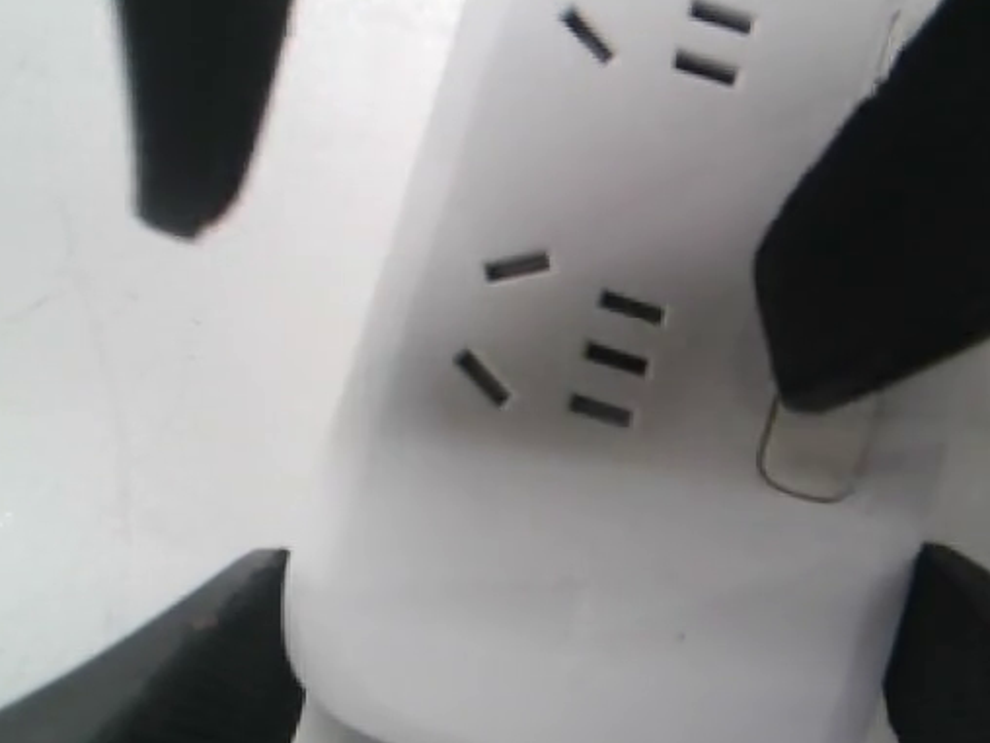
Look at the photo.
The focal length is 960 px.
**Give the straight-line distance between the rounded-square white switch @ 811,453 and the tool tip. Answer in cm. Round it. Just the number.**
4

